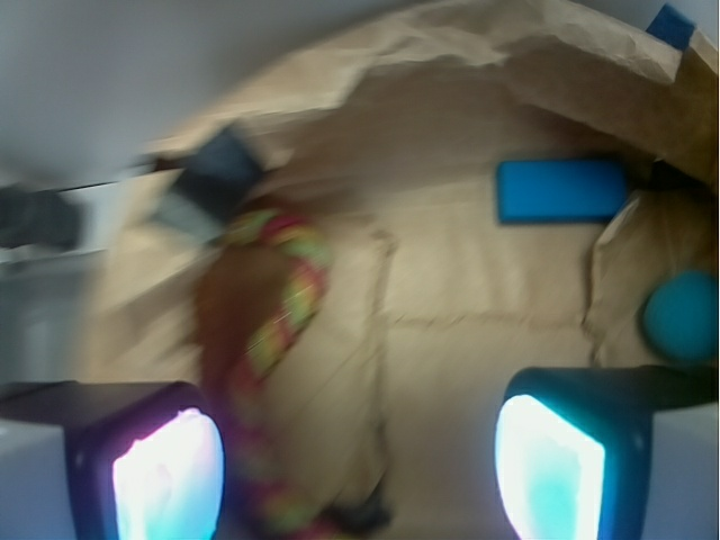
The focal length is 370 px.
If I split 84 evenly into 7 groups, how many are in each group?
Each group has 12, because 84 divided by 7 is 12.
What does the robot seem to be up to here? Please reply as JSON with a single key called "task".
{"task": "reaching toward loose items to pick one up"}
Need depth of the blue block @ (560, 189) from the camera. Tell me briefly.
Roughly 17.8 cm from the viewpoint.
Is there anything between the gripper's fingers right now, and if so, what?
No, nothing is being held
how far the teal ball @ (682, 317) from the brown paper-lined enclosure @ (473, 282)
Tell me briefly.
Around 9.4 cm.
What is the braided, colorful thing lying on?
It is lying on crumpled brown paper.
